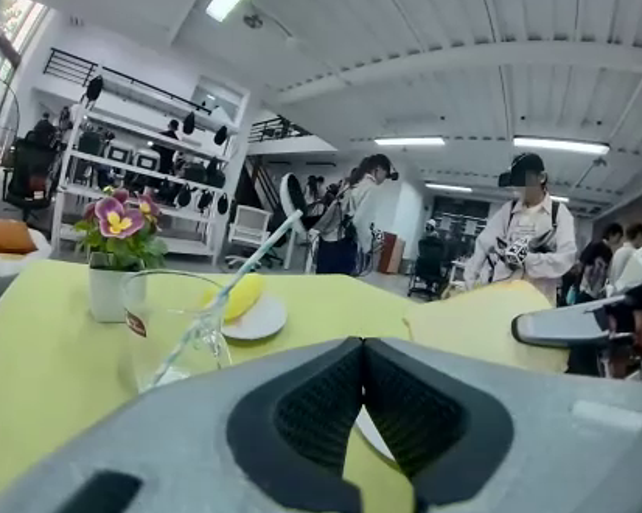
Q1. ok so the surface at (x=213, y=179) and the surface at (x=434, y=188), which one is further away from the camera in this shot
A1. The surface at (x=434, y=188) lies farther out.

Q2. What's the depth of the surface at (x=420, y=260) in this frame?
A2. Depth: 382 centimetres.

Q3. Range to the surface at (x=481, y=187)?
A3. The camera is 405 centimetres from the surface at (x=481, y=187).

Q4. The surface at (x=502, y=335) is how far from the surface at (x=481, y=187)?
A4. roughly 524 centimetres

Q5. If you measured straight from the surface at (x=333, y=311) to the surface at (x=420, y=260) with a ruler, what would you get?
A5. 375 centimetres or so.

